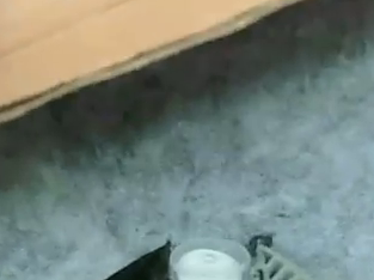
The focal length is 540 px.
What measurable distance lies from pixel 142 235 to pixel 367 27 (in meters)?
0.064

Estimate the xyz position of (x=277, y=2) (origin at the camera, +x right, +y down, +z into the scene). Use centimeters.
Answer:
(1.0, -1.5, 6.1)

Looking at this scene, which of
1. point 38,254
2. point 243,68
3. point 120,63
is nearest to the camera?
point 120,63

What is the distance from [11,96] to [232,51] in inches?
1.88

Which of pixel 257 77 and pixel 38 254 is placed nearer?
pixel 257 77

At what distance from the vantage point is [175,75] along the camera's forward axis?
107 mm

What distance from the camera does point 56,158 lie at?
116 mm

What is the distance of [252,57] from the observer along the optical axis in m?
0.104

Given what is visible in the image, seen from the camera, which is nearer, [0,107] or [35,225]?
[0,107]

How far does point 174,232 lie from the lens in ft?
0.393

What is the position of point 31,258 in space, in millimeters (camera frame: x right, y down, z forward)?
(-37, 28, 126)

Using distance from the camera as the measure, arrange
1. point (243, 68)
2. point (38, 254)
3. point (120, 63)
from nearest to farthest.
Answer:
point (120, 63) → point (243, 68) → point (38, 254)

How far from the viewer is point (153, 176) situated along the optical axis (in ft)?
0.380

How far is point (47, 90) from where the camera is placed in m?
0.067

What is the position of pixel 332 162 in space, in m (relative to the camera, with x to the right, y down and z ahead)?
(0.030, 0.005, 0.111)

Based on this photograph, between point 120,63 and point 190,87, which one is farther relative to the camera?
point 190,87

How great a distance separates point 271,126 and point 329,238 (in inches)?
1.17

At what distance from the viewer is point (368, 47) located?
0.333 feet

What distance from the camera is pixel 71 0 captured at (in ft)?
0.339

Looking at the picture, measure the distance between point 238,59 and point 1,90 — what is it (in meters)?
0.048

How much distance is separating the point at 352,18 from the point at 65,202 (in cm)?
7.0

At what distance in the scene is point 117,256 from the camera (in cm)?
12.4

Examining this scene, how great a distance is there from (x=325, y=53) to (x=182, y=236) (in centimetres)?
4.9
